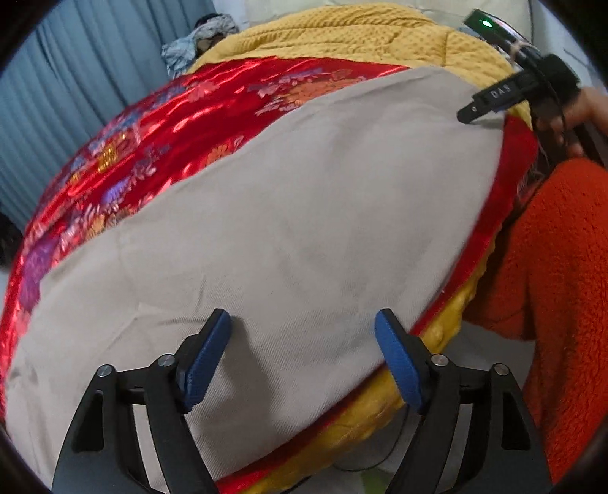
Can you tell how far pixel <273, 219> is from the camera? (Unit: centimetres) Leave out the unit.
14.4
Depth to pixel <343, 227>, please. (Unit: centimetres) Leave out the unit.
13.1
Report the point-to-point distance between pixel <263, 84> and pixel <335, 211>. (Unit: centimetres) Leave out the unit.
35.7
